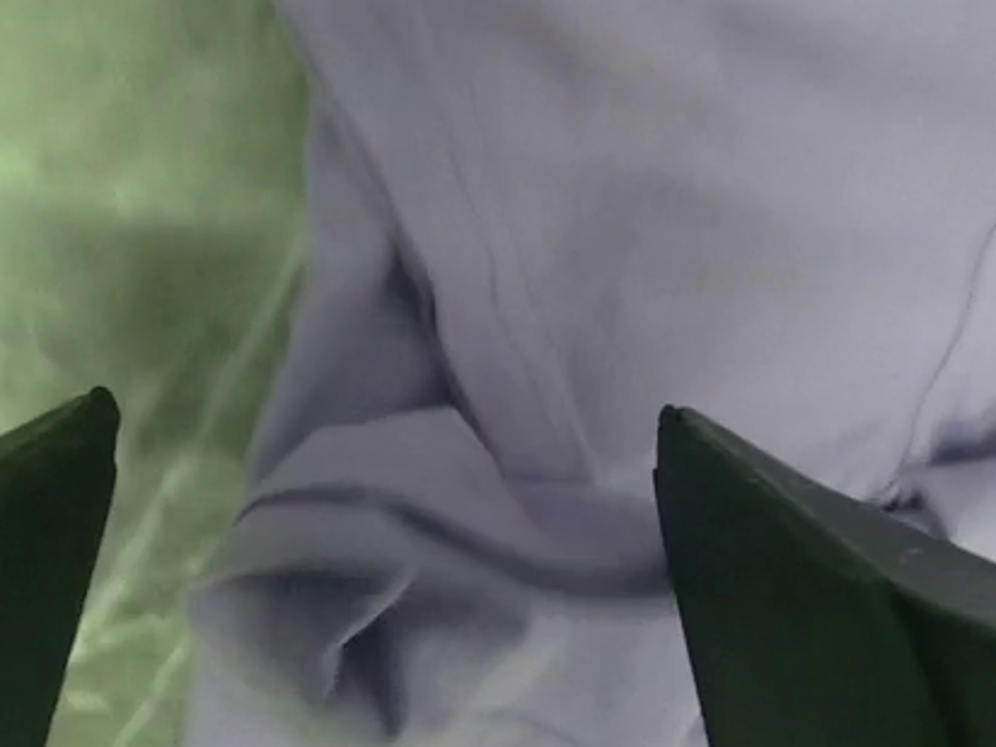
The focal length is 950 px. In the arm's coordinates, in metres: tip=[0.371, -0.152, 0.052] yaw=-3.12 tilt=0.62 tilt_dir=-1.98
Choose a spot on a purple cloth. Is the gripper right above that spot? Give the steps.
Purple cloth: at (755, 61)
Spot straight below the gripper: (356, 373)
Error right in the image ≈ 0.075 m
Error up in the image ≈ 0.053 m
Image right, in the arm's axes = (cos(yaw), sin(yaw)) = (cos(-3.12), sin(-3.12)) = (-1.000, -0.022)
Image up, in the arm's axes = (-sin(yaw), cos(yaw)) = (0.022, -1.000)
Move = error right × image right + error up × image up = 0.075 × (-1.000, -0.022) + 0.053 × (0.022, -1.000) = (-0.074, -0.055) m
New position = tip + move = (0.371, -0.152) + (-0.074, -0.055) = (0.297, -0.207) m
Length of the move = √((-0.074)² + (-0.055)²) = 0.092 m
Lined up (within 0.02 m)? 0.092 ≥ 0.02, so no
